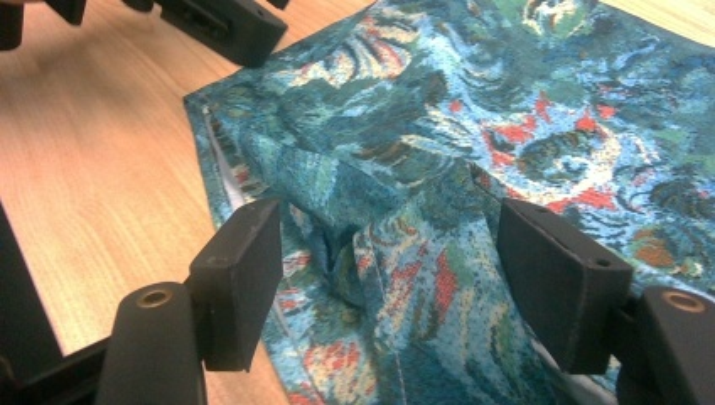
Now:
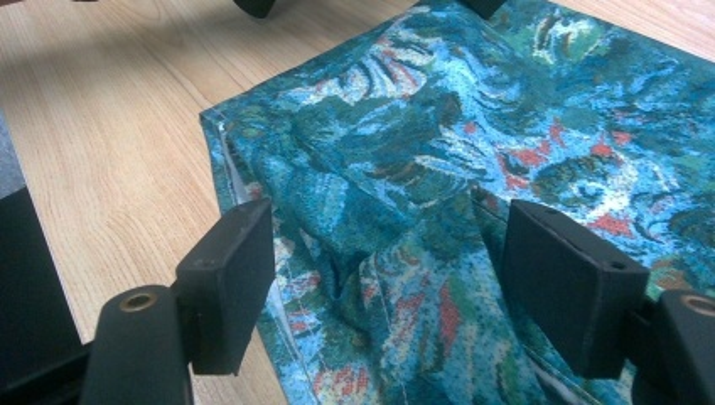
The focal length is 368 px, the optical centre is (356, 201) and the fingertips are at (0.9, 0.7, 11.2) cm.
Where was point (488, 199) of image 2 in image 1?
[481, 177]
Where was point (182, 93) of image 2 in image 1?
[155, 80]
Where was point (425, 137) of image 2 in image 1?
[411, 116]
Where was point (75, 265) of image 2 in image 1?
[45, 254]
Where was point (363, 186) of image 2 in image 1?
[352, 164]
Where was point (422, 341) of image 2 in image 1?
[417, 310]
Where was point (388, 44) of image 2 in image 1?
[372, 23]
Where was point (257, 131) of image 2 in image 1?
[243, 112]
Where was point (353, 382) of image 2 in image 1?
[344, 356]
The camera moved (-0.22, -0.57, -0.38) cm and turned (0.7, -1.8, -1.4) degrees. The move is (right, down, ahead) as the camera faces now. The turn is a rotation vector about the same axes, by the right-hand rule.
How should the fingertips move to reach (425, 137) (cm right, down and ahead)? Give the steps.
In image 1: (411, 116)
Lens distortion: small
With the camera's turn undone = (411, 116) rotated by (-0.7, 1.8, 1.4) degrees = (425, 122)
Disparity in y = 122 - 137 = -15 px
Pixels from centre = 122 - 201 = -79 px
Depth = (focal length * move down - pixels from centre * move ahead) / disparity = (368 * (-0.57) - (-79) * (-0.38)) / (-15) = (-209.76 - 30.02) / (-15) = -239.78 / (-15) = 16.0 cm
Right of the camera = (x - centre x) * depth / focal length = (425 - 356) * 16.0 / 368 = 3.0 cm
Down from the camera = (y - centre y) * depth / focal length = (137 - 201) * 16.0 / 368 = -2.8 cm
From the fingertips = (right, down, depth) - fingertips = (3.0, -2.8, 16.0) - (0.9, 0.7, 11.2) = (2.1, -3.5, 4.8) cm
Between the fingers? no
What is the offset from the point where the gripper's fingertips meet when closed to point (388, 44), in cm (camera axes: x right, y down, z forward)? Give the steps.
In image 1: (372, 23)
Lens distortion: small
With the camera's turn undone = (372, 23) rotated by (-0.7, 1.8, 1.4) degrees = (388, 29)
Disparity in y = 29 - 44 = -15 px
Pixels from centre = 29 - 201 = -172 px
Depth = (focal length * move down - pixels from centre * move ahead) / disparity = (368 * (-0.57) - (-172) * (-0.38)) / (-15) = (-209.76 - 65.36) / (-15) = -275.12 / (-15) = 18.3 cm
Right of the camera = (x - centre x) * depth / focal length = (388 - 356) * 18.3 / 368 = 1.6 cm
Down from the camera = (y - centre y) * depth / focal length = (44 - 201) * 18.3 / 368 = -7.8 cm
From the fingertips = (right, down, depth) - fingertips = (1.6, -7.8, 18.3) - (0.9, 0.7, 11.2) = (0.7, -8.5, 7.1) cm
Between the fingers? no
